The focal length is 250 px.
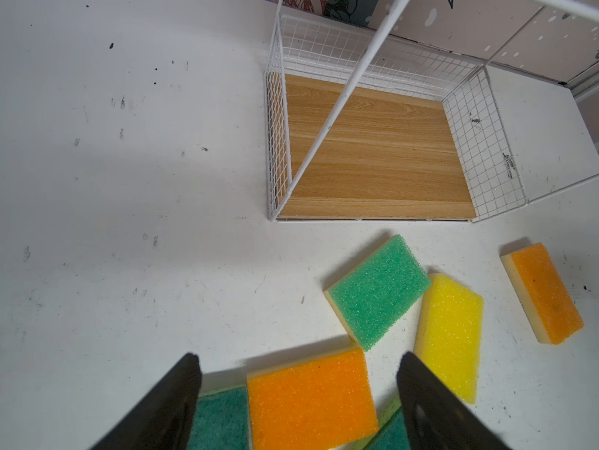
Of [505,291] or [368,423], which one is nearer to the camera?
[368,423]

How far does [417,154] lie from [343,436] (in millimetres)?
331

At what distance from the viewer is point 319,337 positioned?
0.270 meters

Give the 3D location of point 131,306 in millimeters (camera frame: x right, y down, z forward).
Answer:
(-152, 68, 228)

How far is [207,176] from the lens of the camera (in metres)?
0.281

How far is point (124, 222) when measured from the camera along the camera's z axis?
0.245 metres

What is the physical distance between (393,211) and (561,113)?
540 millimetres

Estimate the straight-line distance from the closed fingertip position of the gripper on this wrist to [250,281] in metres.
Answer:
0.176

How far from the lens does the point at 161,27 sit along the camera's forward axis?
318mm

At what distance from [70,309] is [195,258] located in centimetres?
10.5

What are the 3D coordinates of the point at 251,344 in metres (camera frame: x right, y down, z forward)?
(-0.048, 0.108, 0.249)

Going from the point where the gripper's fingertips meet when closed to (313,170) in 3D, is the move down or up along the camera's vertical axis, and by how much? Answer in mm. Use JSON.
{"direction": "up", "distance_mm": 111}

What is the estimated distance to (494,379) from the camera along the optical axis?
1.036ft

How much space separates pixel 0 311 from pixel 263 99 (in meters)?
0.320

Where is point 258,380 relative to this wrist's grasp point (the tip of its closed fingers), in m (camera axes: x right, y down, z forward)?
(-0.034, 0.079, 0.130)

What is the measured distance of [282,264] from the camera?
0.279m

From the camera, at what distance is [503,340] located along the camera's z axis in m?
0.336

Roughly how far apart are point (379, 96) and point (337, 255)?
0.238m

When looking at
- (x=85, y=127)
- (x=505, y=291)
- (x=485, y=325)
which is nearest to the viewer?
(x=85, y=127)

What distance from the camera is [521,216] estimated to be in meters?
0.416

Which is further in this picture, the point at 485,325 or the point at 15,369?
the point at 485,325

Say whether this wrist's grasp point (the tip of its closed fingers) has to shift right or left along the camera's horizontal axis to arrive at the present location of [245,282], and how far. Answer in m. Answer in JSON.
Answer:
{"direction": "left", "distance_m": 0.054}

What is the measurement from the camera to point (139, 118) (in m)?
0.277

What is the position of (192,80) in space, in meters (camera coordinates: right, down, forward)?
(-0.133, -0.168, 0.310)

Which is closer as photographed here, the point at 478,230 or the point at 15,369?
the point at 15,369

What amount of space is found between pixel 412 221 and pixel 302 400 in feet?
0.793

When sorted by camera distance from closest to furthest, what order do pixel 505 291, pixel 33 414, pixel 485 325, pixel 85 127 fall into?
1. pixel 33 414
2. pixel 85 127
3. pixel 485 325
4. pixel 505 291
